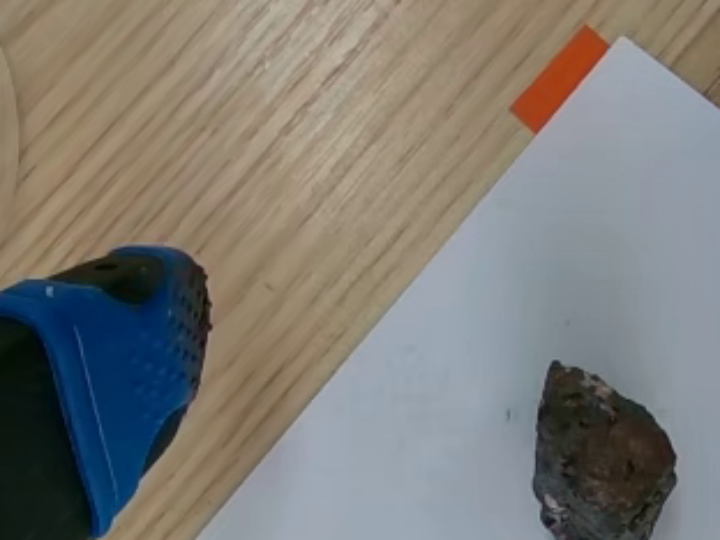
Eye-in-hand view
Query: From this vantage point, how far off is the mineral at 603,465? Use a full sentence.
Result: The image puts the mineral at 603,465 at a depth of 4.5 inches.
Query: Distance from camera to the spot at pixel 165,393: does it exceed 9 inches? Return a boolean.
Result: False
Query: Estimate the distance from the camera to the spot at pixel 370,144. Use a full sentence.
Result: The range from the camera to the spot at pixel 370,144 is 5.8 inches.
Query: Please determine whether the spot at pixel 421,91 is closer to the camera than the spot at pixel 587,379. Return a boolean.
Result: False
